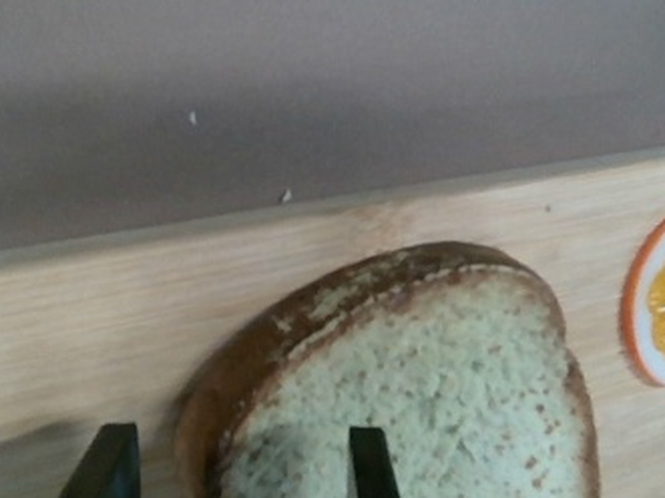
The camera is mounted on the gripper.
Find the depth of the wooden cutting board near [53, 324]. A rough figure will do. Reply in plain English. Estimated at 16 cm.
In this photo, does point [412, 484] lie less than 10 cm from the point the shot was taken from? (yes/no) no
Which sits closer to the camera, point [67, 470] or point [661, 424], in this frame? Reply in plain English. Point [67, 470] sits closer.
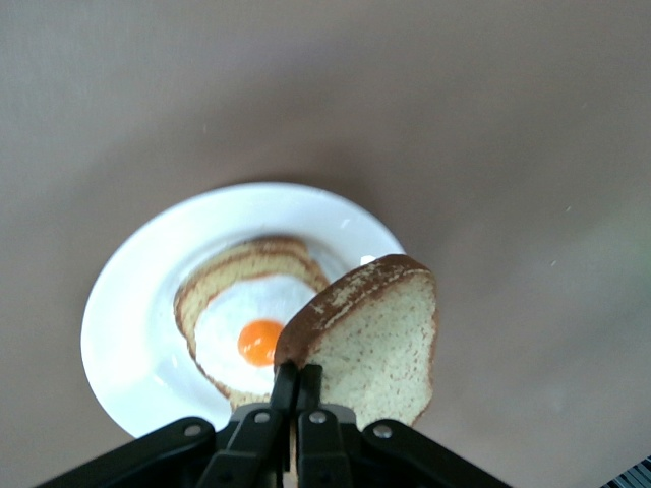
Find the depth of the egg slice near [243, 321]. A rough figure will do. Reply in plain English. Estimated at 26 cm.
In this photo, does point [46, 140] lie less than 10 cm from the point the shot was taken from? (yes/no) no
Which sits closer to the camera, point [532, 327] or point [359, 459], in this frame? Reply in plain English. Point [359, 459] sits closer.
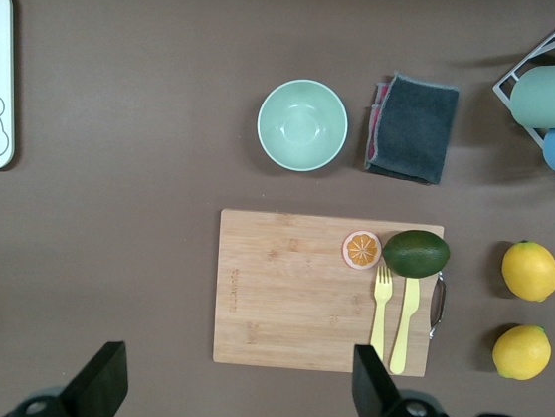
Find the depth of the cutting board near [286, 292]. A rough figure will do. Reply in plain English. Estimated at 58 cm.
In this photo, does point [290, 119] lie less than 90 cm from the point the shot was taken from? (yes/no) yes
